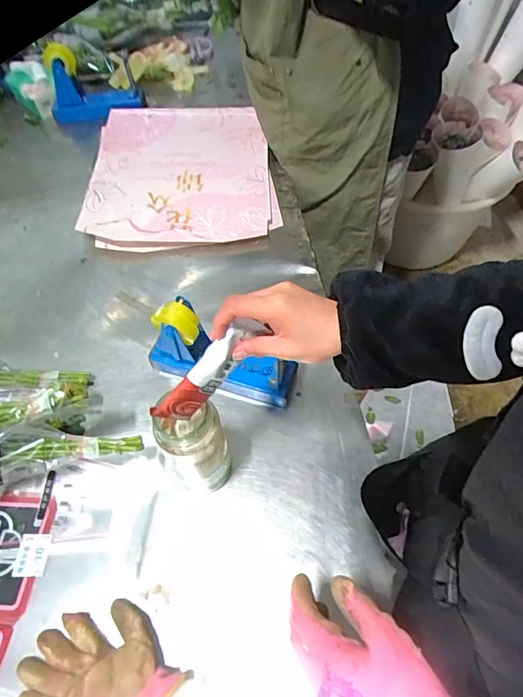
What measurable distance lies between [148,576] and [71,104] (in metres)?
0.954

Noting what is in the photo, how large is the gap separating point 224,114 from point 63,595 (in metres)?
0.889

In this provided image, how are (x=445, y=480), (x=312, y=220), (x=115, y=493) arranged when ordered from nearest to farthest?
1. (x=445, y=480)
2. (x=115, y=493)
3. (x=312, y=220)

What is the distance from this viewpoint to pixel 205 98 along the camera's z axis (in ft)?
3.440

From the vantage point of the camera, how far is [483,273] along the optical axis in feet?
1.234

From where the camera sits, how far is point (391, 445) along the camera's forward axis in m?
1.371

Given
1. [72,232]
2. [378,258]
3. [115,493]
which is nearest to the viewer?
[115,493]

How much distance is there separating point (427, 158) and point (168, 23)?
749 millimetres

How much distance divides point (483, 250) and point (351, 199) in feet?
3.755

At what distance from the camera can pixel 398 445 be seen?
136.9 centimetres

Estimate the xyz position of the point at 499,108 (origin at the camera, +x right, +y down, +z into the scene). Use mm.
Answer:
(713, -718, 1328)

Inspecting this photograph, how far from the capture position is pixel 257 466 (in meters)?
0.570

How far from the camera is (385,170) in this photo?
890mm

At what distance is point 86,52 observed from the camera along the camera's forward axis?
1035mm

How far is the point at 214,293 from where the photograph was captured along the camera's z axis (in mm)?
727

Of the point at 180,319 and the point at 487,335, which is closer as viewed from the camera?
the point at 487,335

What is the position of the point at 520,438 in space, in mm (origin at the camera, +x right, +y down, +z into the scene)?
(142, 49, 244)

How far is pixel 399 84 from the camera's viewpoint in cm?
77.7

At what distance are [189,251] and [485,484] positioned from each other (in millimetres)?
628

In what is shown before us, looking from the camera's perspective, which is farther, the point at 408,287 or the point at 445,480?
the point at 408,287

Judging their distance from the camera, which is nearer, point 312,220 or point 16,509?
point 16,509

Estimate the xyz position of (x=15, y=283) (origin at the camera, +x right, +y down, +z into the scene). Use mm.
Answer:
(-415, -109, 748)

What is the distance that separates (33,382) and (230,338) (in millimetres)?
361
